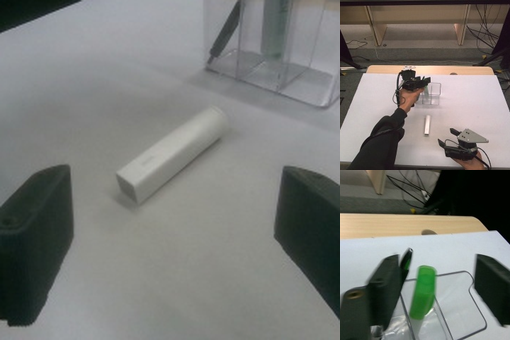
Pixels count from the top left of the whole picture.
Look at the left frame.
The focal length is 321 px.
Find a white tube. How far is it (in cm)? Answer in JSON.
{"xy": [172, 155], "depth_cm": 20.8}
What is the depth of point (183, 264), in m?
0.17
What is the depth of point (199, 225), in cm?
19.1
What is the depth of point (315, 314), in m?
0.15
